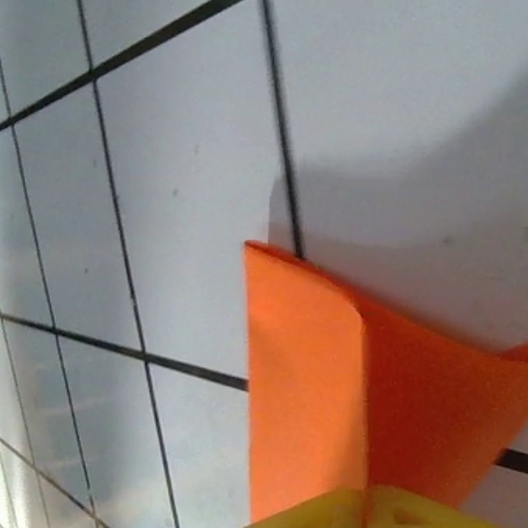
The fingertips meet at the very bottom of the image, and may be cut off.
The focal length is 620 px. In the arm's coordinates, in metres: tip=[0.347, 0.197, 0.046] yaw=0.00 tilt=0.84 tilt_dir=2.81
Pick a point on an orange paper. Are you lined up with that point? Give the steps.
Orange paper: at (405, 396)
Where the gripper would land if lowered vertically: (471, 458)
Error right in the image ≈ -0.009 m
Error up in the image ≈ 0.011 m
Image right, in the arm's axes = (cos(yaw), sin(yaw)) = (cos(0.00), sin(0.00)) = (1.000, 0.000)
Image up, in the arm's axes = (-sin(yaw), cos(yaw)) = (0.000, 1.000)
Move = error right * image right + error up * image up = -0.009 * (1.000, 0.000) + 0.011 * (0.000, 1.000) = (-0.009, 0.011) m
Target = tip + move = (0.347, 0.197) + (-0.009, 0.011) = (0.338, 0.208) m
Distance to move = sqrt((-0.009)^2 + 0.011^2) = 0.014 m
Lined up (within 0.02 m)? 0.014 < 0.02, so yes
